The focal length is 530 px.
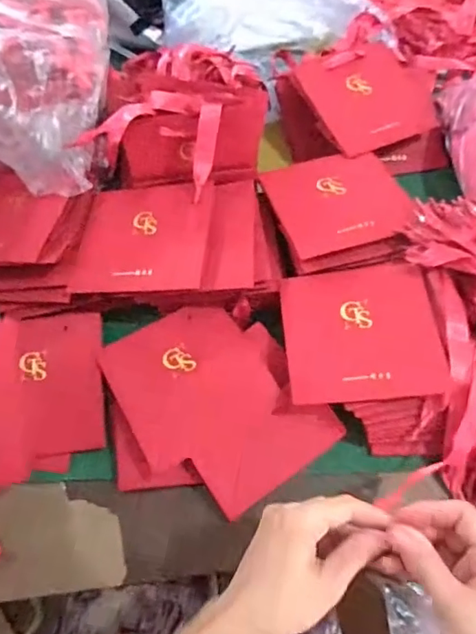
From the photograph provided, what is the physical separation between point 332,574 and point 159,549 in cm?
17.9

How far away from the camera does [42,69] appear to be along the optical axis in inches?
20.40

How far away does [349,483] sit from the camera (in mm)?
492

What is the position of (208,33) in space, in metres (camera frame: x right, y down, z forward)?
(-0.039, -0.368, 0.684)

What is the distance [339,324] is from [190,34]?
430 mm

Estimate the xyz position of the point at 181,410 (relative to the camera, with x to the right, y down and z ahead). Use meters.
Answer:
(-0.054, 0.088, 0.499)

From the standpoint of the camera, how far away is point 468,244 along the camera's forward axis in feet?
1.71

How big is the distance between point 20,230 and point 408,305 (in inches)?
16.88

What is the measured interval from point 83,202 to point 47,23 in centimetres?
18.7

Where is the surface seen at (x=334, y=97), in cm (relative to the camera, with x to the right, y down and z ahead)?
(11.5, -26.4, 64.4)

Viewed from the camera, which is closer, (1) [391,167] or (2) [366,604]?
(1) [391,167]

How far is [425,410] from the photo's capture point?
48.9 centimetres

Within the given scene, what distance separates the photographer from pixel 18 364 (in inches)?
20.16

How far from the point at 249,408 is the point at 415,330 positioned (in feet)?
0.56

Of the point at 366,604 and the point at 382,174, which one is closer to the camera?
the point at 382,174

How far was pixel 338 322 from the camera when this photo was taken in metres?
0.52

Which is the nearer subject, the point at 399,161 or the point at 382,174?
the point at 382,174

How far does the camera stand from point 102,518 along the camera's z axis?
48.5 centimetres

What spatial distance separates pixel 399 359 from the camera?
19.31 inches

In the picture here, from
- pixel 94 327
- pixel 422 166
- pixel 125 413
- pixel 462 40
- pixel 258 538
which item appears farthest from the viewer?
pixel 462 40

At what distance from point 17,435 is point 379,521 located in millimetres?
324

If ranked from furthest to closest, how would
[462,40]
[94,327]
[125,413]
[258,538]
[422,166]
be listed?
[462,40], [422,166], [94,327], [125,413], [258,538]

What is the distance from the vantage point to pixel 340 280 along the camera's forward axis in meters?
0.54
